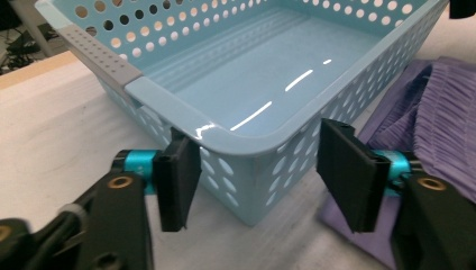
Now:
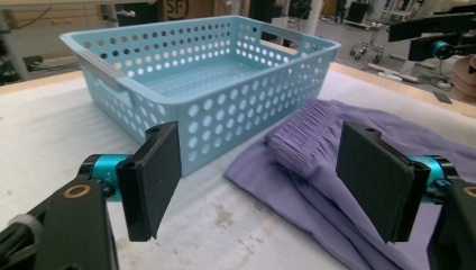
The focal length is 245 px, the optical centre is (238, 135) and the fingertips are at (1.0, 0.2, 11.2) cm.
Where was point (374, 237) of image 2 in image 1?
out of view
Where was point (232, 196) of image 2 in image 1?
[342, 259]
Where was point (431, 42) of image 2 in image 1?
out of view
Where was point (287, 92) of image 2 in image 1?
[395, 60]
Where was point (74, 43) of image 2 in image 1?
[55, 13]
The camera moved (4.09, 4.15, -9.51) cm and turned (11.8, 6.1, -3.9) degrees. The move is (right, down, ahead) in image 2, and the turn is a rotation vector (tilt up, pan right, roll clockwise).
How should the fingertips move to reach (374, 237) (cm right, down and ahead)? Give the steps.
Match in image 1: out of view, so can't triangulate
Depth by eye ≈ 16.5 cm
Right of the camera ≈ 9.3 cm
Down from the camera ≈ 7.0 cm
Offset = (right, down, depth) - fingertips = (9.3, 7.0, 16.5) - (1.0, 0.2, 11.2) = (8.3, 6.8, 5.3) cm
Between the fingers? no
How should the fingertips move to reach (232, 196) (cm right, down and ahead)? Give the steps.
Match in image 1: (342, 259)
Lens distortion: small
With the camera's turn undone = (342, 259) rotated by (-11.8, -6.1, 3.9) degrees = (313, 331)
Shift in y = 331 - 196 = 135 px
Pixels from centre = 331 - 135 = 196 px
Depth = (focal length × move down - pixels from centre × move ahead) / shift = (245 × 4.15 - 196 × (-9.51)) / 135 = (1016.75 - (-1863.96)) / 135 = 2880.71 / 135 = 21.3 cm
Right of the camera = (x - centre x) × depth / focal length = (232 - 238) × 21.3 / 245 = -0.5 cm
Down from the camera = (y - centre y) × depth / focal length = (196 - 135) × 21.3 / 245 = 5.3 cm
Offset = (right, down, depth) - fingertips = (-0.5, 5.3, 21.3) - (1.0, 0.2, 11.2) = (-1.5, 5.1, 10.1) cm
Between the fingers? no
